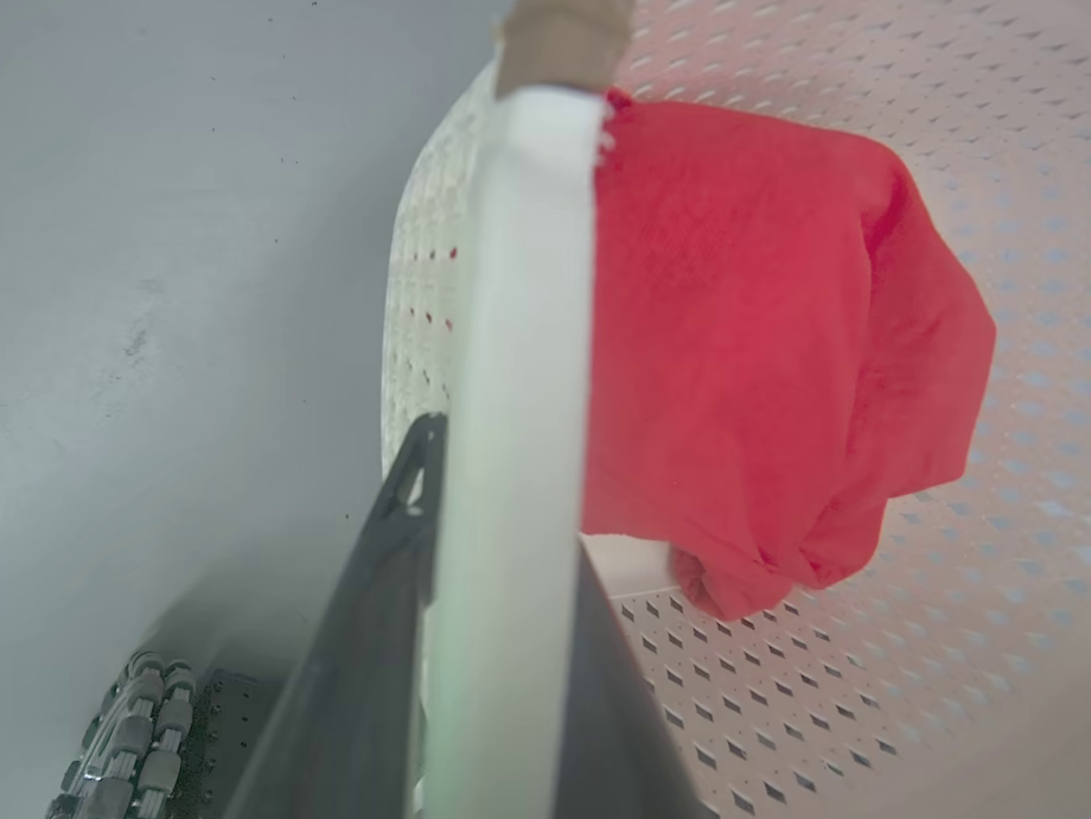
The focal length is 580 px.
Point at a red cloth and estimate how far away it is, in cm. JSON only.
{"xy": [796, 324], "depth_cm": 19.0}
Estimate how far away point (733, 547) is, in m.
0.21
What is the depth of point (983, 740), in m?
0.22
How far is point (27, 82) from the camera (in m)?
0.20
